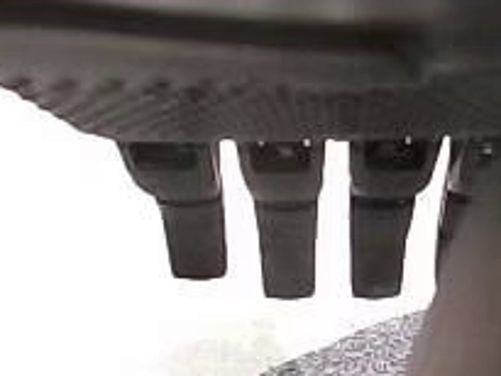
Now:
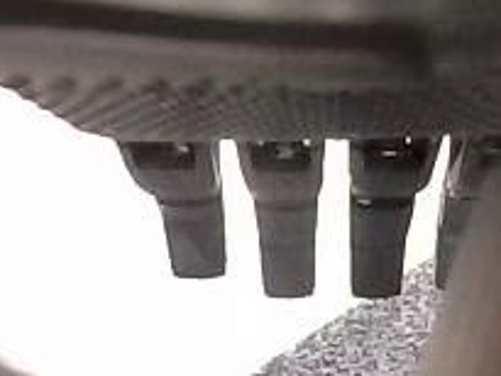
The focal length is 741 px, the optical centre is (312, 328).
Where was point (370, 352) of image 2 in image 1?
out of view
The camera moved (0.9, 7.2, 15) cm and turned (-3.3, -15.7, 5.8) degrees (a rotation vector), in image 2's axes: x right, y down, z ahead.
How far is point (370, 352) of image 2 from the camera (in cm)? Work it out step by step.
Same point in image 1: out of view, so can't triangulate
Depth ≈ 47.3 cm
